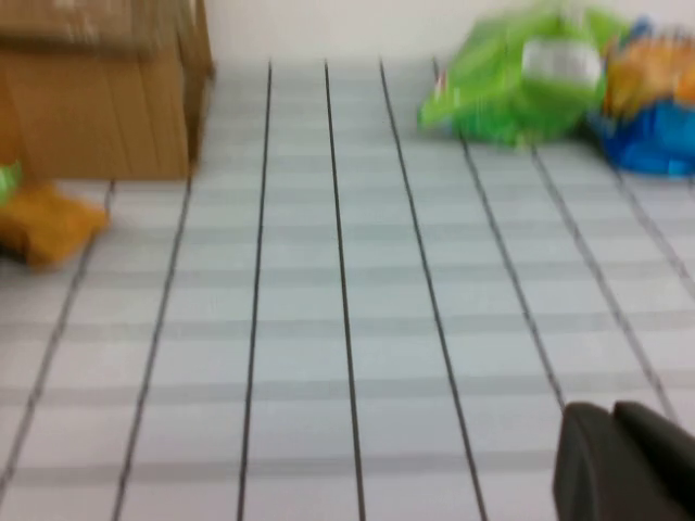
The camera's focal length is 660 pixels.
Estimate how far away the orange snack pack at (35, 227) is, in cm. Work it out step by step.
True span ≈ 4.3 cm
Opposite edges: (21, 255), (56, 189)
Span in the image = sqrt((56 - 21)^2 + (255 - 189)^2) = 75 px
Distance from the camera = focal length * true span / span in the image = 660 * 4.3 / 75 = 37.8 cm
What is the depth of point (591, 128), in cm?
50.4
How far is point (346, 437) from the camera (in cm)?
28.6
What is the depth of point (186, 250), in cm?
37.7
